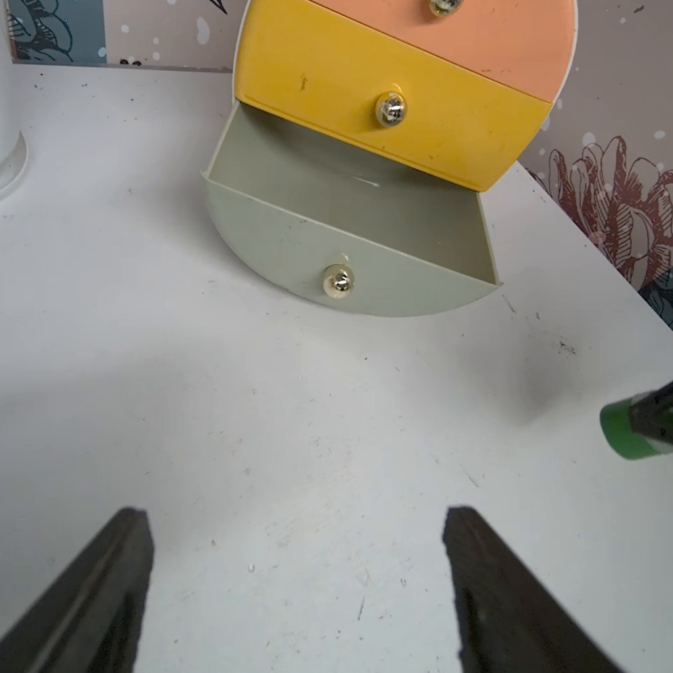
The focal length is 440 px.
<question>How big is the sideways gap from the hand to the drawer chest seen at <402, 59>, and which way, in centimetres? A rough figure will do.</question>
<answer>7 cm to the right</answer>
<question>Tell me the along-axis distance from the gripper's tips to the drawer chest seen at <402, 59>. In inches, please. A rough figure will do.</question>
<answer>about 11 in</answer>
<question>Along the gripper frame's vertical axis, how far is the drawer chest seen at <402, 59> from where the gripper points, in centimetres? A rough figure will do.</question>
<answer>7 cm up</answer>
